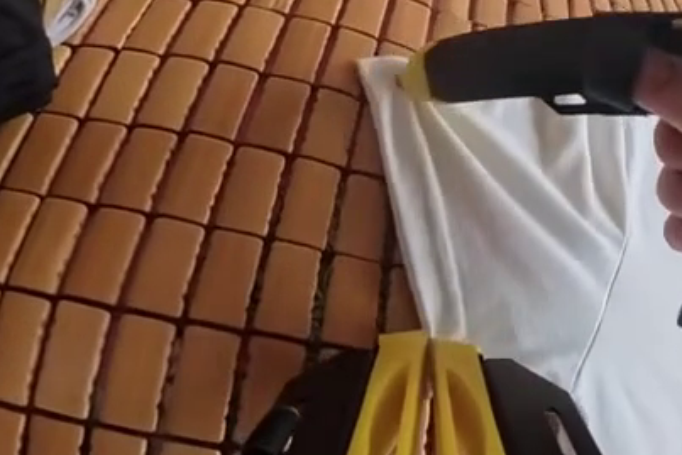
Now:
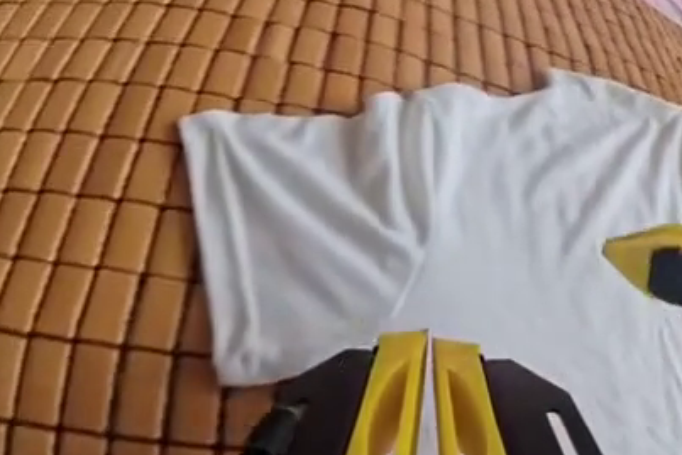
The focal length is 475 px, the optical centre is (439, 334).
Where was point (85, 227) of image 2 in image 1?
[249, 179]
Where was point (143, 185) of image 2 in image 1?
[316, 138]
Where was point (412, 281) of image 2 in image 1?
[605, 283]
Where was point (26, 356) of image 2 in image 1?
[174, 338]
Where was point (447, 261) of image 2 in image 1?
[633, 265]
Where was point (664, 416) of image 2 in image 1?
out of view
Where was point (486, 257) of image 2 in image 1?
[663, 264]
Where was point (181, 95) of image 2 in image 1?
[357, 38]
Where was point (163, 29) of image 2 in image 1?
out of view
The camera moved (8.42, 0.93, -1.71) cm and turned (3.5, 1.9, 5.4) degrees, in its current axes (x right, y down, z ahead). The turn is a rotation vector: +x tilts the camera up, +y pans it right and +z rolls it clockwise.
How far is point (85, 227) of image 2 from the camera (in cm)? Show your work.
In image 1: (249, 179)
Lens distortion: too large to triangulate
Estimated depth ≈ 18.4 cm
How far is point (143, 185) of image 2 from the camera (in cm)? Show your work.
In image 1: (316, 138)
Lens distortion: too large to triangulate
Estimated depth ≈ 20.0 cm
